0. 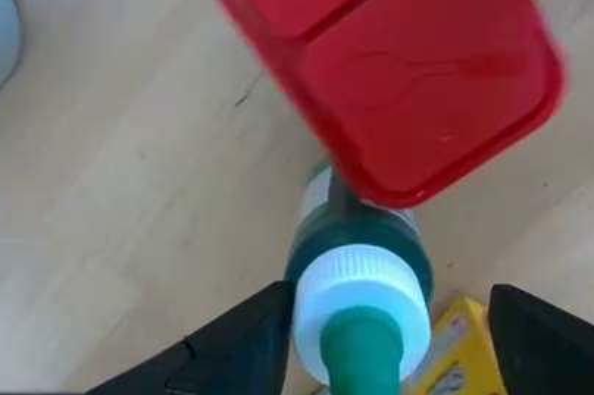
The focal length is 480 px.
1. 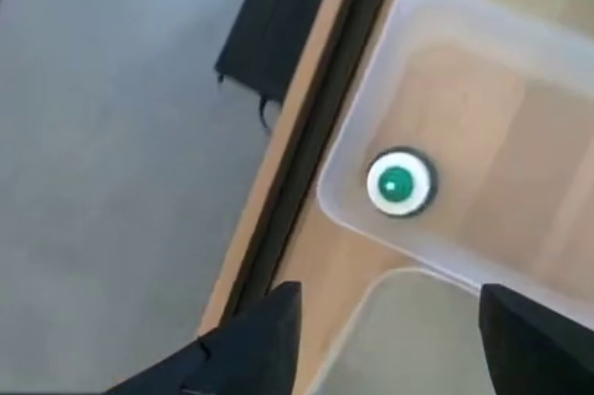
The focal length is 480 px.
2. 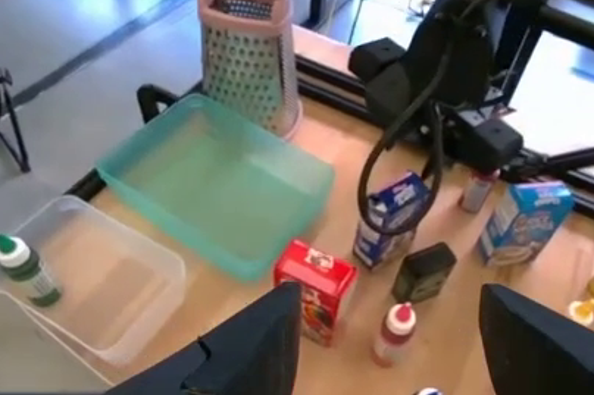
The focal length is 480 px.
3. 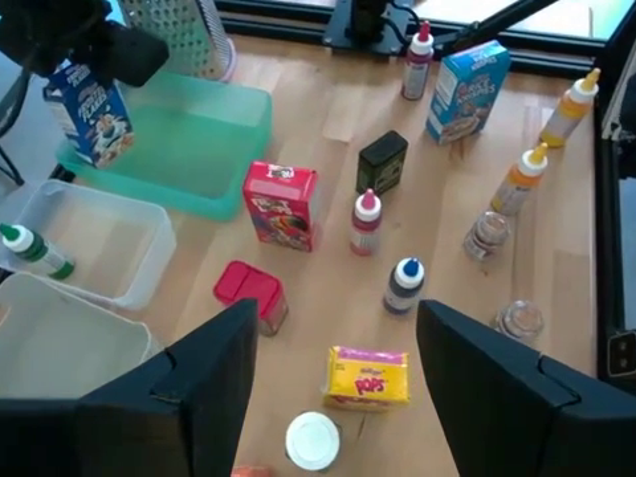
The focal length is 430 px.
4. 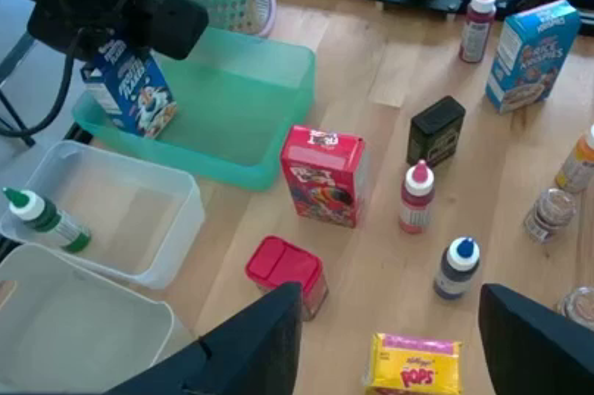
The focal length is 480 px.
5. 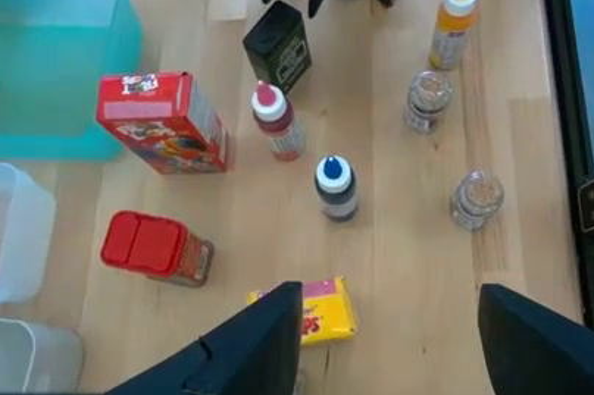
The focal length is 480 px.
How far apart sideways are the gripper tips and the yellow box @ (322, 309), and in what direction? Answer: 2.6 cm to the left
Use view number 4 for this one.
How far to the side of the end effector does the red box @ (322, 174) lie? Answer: 3.3 cm to the left
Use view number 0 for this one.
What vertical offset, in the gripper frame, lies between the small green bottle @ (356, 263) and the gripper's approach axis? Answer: 1.7 cm up
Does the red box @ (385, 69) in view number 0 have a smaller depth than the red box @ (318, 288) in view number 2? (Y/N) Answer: Y
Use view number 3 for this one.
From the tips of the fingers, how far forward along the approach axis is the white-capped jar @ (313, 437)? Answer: approx. 18.2 cm
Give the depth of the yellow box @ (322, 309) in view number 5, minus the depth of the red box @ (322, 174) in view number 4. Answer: -13.8 cm
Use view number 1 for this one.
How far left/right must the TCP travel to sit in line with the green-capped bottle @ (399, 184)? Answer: 1.2 cm to the right
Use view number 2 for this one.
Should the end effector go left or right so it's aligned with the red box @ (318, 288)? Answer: left
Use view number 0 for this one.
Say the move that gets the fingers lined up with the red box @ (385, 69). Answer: 0.3 cm to the left / 5.2 cm up
